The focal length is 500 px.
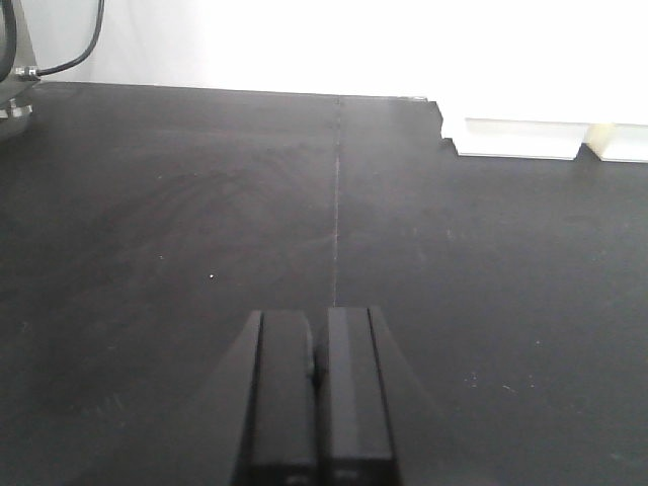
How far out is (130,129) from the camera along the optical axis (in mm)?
605

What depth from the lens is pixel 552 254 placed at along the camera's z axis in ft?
1.341

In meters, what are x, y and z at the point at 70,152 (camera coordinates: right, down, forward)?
(-0.265, -0.074, 0.546)

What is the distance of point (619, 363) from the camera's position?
313 millimetres

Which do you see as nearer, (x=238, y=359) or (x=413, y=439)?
(x=413, y=439)

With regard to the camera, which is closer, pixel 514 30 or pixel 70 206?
pixel 70 206

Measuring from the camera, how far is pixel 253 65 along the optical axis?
28.93 inches

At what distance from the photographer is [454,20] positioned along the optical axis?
681 mm

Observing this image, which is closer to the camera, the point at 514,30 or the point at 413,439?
the point at 413,439

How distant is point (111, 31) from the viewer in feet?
2.364

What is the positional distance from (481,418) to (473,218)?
0.698 ft

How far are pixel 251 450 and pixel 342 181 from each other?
43.8cm

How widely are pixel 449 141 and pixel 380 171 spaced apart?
123mm

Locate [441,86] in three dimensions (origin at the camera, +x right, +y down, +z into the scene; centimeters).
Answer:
(17.4, -18.3, 68.7)

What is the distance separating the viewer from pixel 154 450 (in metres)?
0.067

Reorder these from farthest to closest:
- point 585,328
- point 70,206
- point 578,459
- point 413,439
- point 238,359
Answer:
point 70,206 > point 585,328 > point 578,459 > point 238,359 > point 413,439

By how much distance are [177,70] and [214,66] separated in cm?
5.6

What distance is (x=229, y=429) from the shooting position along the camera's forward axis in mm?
72

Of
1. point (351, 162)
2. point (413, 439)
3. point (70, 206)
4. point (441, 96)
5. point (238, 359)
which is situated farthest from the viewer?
point (441, 96)

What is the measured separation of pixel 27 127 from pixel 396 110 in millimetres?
464

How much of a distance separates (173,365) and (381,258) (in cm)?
17.6

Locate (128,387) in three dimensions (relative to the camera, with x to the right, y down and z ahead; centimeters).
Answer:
(-10.7, 9.6, 28.8)

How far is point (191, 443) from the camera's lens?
2.71 inches
